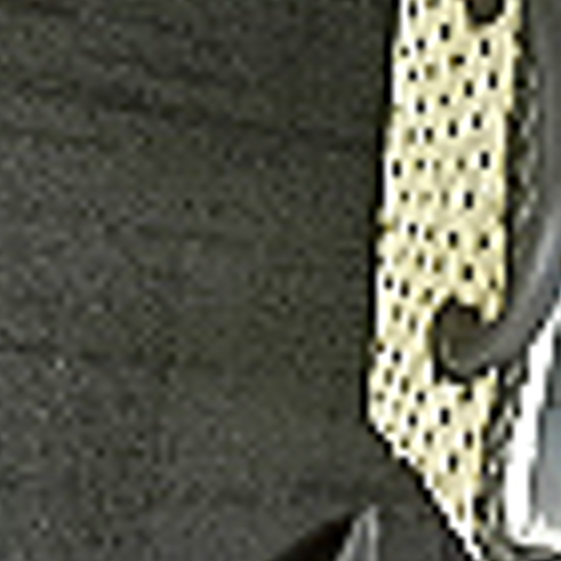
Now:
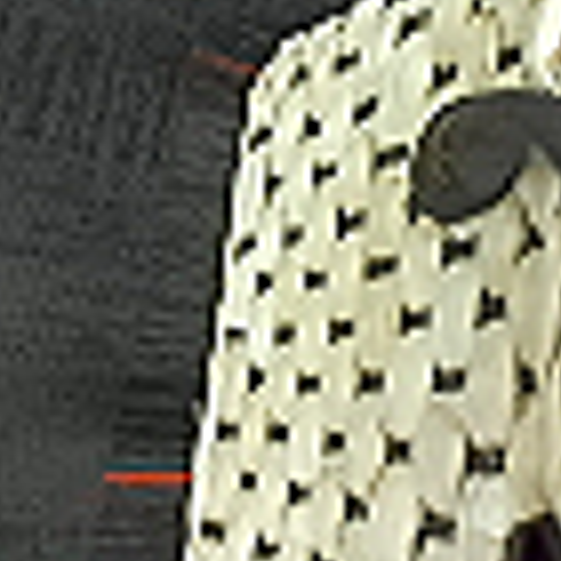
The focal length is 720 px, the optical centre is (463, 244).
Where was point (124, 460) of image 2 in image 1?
hidden
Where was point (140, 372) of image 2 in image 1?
hidden
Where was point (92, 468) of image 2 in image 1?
hidden
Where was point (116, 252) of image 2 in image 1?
hidden
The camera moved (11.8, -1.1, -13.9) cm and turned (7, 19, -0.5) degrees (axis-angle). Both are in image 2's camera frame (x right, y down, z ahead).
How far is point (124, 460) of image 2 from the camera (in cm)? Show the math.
In image 1: hidden, so can't triangulate
Depth by eye ≈ 52.6 cm
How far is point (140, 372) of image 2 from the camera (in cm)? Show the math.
In image 1: hidden, so can't triangulate
Depth by eye ≈ 53.6 cm
